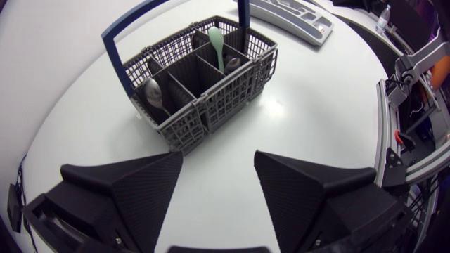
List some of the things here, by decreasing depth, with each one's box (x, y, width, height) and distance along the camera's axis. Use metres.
gray plastic cutlery tray: [250, 0, 84, 46]; 0.446 m
mint green spoon: [208, 27, 16, 46]; 0.224 m
metal spoon: [143, 77, 28, 40]; 0.187 m
gray plastic cutlery tray: [123, 16, 155, 139]; 0.177 m

